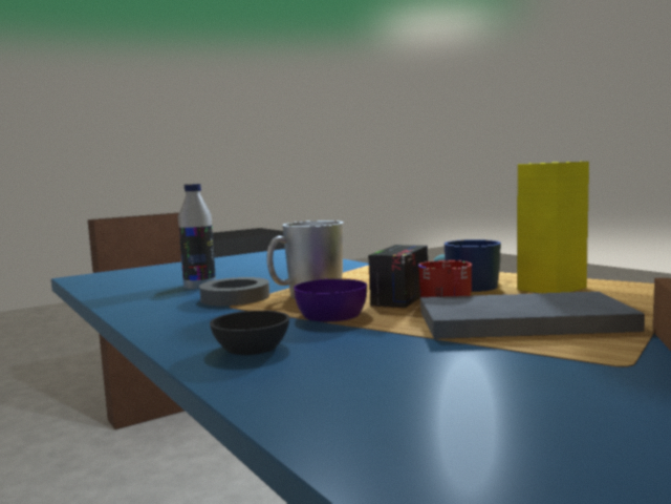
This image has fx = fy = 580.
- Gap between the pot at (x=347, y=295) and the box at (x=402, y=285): 2.0 centimetres
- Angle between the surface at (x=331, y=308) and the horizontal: 75 deg
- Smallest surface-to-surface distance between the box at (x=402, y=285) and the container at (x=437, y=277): 1.0 centimetres
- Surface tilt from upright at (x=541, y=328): 0 deg
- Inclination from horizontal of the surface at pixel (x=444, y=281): 89 deg
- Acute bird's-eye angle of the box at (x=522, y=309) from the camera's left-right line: 1 deg
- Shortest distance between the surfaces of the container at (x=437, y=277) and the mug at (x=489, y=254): 5.1 centimetres
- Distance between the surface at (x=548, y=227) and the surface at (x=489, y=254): 10.0 centimetres
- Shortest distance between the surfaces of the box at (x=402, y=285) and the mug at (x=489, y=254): 3.8 centimetres
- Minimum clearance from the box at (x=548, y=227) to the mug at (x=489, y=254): 2.8 centimetres
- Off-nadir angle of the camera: 82 deg
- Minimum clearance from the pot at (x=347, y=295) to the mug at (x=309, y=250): 4.5 centimetres
